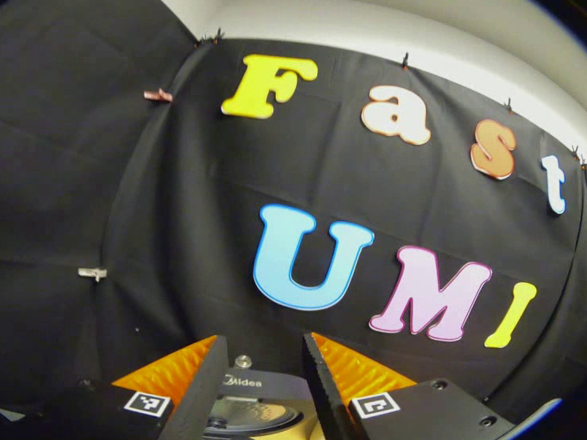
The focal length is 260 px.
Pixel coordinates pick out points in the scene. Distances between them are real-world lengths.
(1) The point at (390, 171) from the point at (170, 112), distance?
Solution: 837 millimeters.
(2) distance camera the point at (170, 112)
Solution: 838 millimeters.
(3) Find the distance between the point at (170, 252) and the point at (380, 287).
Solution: 661 millimeters.
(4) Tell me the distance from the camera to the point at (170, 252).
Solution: 761 millimeters.
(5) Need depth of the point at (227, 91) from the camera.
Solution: 852 millimeters.
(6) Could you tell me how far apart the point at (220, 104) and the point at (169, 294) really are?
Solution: 799 millimeters.
